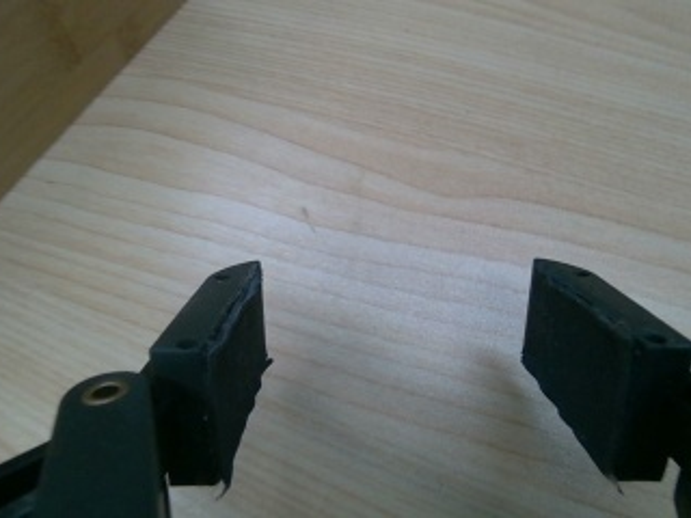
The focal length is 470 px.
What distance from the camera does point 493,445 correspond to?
0.344 ft

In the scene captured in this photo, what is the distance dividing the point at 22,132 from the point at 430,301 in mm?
135

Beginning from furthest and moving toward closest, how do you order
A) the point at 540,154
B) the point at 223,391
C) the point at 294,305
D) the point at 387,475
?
the point at 540,154, the point at 294,305, the point at 387,475, the point at 223,391

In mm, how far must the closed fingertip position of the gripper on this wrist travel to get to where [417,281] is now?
16

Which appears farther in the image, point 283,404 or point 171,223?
point 171,223

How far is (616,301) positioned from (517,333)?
0.046m

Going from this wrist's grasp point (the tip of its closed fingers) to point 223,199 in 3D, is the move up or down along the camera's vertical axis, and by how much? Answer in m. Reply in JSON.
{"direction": "up", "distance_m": 0.024}

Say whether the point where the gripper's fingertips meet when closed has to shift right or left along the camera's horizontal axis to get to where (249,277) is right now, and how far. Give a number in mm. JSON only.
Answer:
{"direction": "left", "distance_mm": 29}

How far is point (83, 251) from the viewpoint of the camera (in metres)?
0.136

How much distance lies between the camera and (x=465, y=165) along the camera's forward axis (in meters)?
0.145

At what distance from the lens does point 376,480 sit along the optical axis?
10.2 centimetres

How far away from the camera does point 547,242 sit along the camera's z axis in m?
0.130

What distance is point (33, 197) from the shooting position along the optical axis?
0.147 meters

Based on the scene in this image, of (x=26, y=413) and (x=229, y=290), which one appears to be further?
(x=26, y=413)

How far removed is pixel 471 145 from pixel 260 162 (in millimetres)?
68

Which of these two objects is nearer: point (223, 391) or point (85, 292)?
point (223, 391)

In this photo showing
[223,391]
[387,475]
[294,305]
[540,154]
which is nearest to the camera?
[223,391]

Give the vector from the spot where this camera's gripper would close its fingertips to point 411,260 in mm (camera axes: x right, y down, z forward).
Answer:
(7, -6, 18)

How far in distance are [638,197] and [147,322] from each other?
5.63 inches

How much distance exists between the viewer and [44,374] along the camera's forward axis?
118mm

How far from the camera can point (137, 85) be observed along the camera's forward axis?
0.171m

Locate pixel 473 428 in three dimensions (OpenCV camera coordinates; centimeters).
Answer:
(3.0, 3.9, 10.7)

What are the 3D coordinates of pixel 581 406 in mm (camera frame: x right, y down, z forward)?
(39, 24, 76)

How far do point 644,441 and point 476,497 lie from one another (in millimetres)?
44

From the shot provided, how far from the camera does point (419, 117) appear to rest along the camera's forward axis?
15.6 cm

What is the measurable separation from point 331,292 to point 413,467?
4.7 cm

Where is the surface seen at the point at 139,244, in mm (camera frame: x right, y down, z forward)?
(-59, -4, 137)
